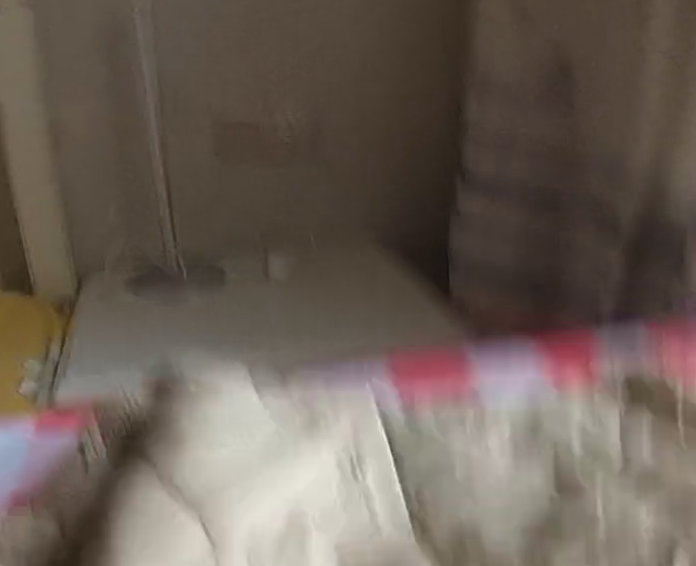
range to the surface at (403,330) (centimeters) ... 79.7
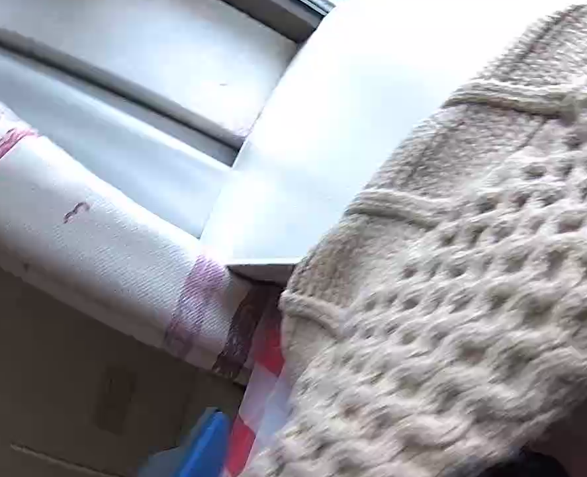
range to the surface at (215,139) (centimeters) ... 61.1
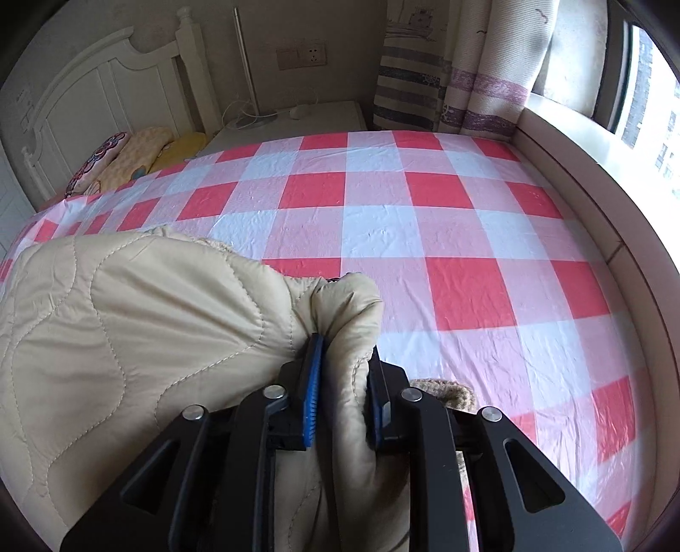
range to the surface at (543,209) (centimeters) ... 19.8
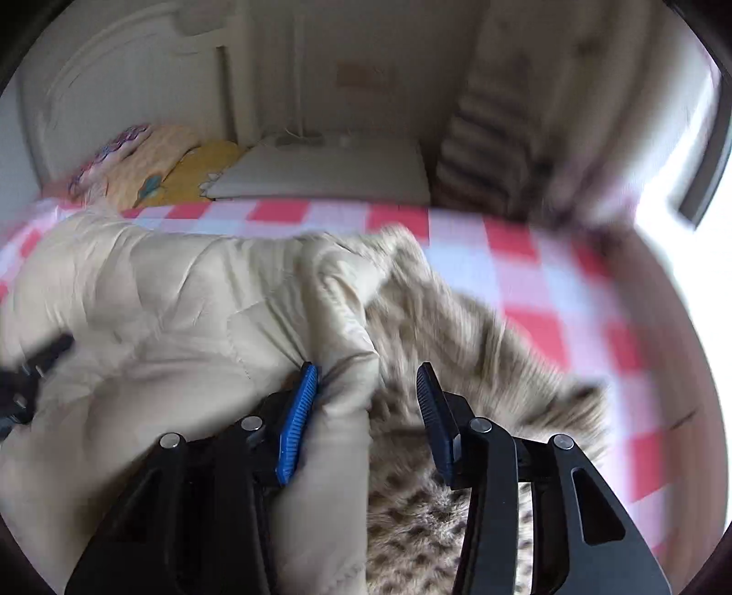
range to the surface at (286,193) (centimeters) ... 56.6
